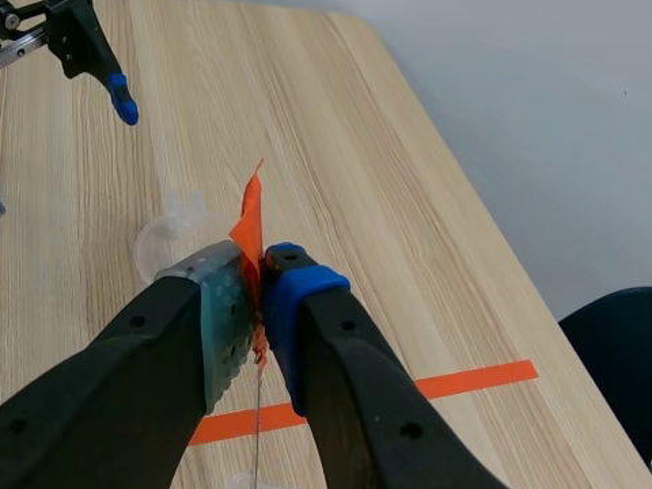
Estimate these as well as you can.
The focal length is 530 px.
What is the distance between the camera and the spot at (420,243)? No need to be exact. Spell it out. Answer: Six hundred eight millimetres.
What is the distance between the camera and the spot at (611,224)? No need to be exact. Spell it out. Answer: One thousand twenty millimetres.
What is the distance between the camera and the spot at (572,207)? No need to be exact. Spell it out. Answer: One thousand twenty-four millimetres.
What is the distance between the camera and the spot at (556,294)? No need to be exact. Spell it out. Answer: One thousand one hundred eighty-three millimetres.
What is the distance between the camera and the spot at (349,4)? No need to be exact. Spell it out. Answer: Nine hundred four millimetres.
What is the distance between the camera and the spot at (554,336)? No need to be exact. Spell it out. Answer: Five hundred seventy-three millimetres.
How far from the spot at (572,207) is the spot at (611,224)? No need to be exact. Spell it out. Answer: Eighty-one millimetres.
